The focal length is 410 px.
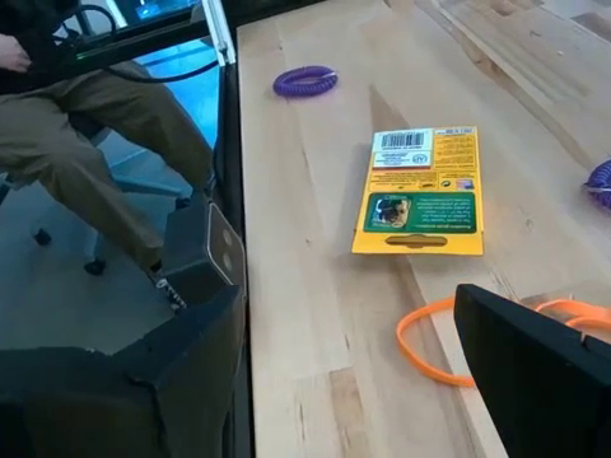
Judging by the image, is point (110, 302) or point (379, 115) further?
point (110, 302)

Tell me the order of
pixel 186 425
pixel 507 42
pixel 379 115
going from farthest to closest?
1. pixel 507 42
2. pixel 379 115
3. pixel 186 425

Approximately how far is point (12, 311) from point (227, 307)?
5.817 ft

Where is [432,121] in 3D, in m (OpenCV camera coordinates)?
(0.097, -0.082, 0.310)

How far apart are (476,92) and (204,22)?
14.73 inches

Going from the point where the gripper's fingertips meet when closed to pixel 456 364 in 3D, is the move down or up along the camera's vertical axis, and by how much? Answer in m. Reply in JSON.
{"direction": "down", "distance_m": 0.044}

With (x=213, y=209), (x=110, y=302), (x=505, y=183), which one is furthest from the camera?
(x=110, y=302)

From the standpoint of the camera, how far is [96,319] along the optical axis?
136.3cm

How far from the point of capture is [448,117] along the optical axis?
309mm

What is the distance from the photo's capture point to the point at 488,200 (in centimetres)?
24.6

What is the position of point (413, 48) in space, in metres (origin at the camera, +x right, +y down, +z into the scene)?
(0.104, -0.174, 0.391)

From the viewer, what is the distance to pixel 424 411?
0.580 ft

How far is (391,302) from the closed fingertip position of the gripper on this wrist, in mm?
114

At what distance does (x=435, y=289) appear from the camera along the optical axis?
0.705ft

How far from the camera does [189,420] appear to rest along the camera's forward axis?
7.1cm

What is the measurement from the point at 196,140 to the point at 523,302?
126.7cm

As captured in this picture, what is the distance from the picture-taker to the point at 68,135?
1047 millimetres

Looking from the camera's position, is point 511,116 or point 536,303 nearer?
point 536,303

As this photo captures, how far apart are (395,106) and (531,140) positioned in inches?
4.34

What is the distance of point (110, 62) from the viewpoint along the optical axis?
21.99 inches

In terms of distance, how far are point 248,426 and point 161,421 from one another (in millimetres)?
146

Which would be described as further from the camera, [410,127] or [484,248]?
[410,127]

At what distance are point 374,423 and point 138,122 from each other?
127.1 centimetres

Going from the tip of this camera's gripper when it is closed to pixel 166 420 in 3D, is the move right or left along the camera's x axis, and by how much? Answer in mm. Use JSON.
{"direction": "left", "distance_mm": 36}

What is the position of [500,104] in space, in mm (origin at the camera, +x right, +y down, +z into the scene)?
(148, -94, 304)

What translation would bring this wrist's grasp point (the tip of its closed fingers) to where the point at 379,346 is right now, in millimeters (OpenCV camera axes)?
(23, 40, 93)

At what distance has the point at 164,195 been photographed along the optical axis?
5.304ft
